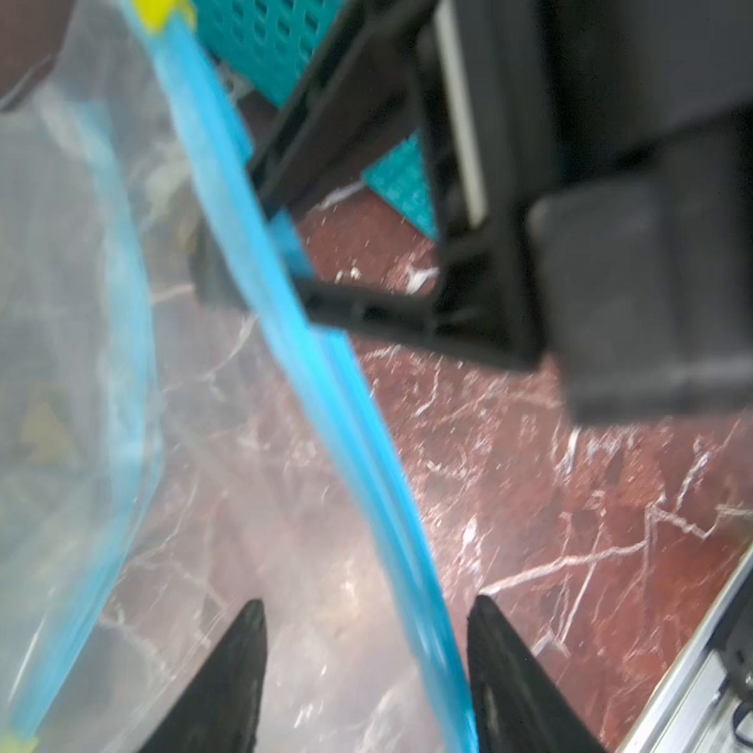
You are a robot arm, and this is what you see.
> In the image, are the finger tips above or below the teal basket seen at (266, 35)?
Below.
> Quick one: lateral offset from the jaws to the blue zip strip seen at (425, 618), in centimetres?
right: 1.3
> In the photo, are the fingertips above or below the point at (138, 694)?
Above.
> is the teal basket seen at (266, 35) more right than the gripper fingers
No.
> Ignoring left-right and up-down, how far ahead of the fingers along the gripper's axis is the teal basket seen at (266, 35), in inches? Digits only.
5.8
